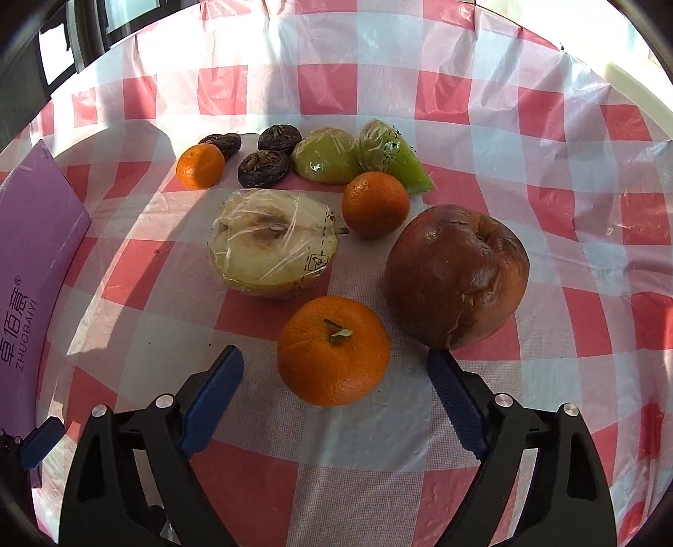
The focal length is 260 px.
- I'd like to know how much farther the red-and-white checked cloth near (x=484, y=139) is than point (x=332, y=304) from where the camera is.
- ~3.8 in
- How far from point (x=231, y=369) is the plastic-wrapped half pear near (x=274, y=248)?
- ~2.2 in
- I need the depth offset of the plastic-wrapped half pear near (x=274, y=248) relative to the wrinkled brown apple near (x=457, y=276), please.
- ~1.2 in
